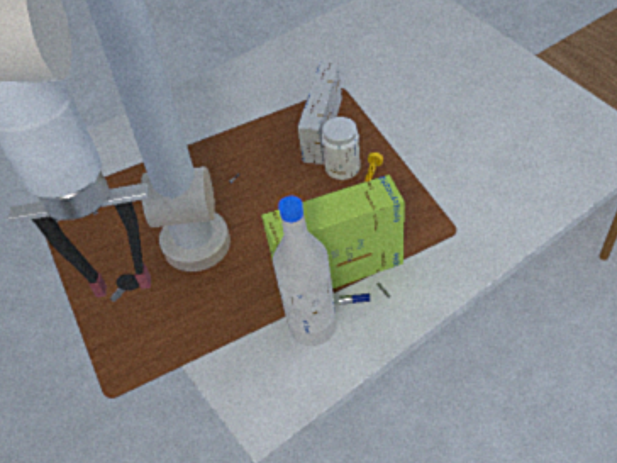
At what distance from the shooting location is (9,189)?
2.35m

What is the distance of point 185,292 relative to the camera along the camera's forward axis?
1.21m

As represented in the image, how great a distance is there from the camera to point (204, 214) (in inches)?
44.76

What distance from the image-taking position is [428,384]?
179.6 cm

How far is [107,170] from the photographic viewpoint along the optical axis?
140.0cm

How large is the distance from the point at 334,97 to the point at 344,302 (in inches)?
17.49

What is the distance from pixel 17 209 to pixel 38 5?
0.23m

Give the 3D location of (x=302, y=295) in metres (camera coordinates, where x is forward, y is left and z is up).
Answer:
(1.007, 0.007, -0.091)

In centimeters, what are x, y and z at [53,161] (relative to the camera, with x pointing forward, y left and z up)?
(64.8, 21.7, 5.9)

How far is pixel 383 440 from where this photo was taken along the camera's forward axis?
67.71 inches

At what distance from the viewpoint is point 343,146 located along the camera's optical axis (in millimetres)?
1259

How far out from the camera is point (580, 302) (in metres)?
1.89

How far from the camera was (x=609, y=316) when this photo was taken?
6.089ft

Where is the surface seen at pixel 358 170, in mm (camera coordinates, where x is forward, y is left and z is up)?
(1329, -94, 114)
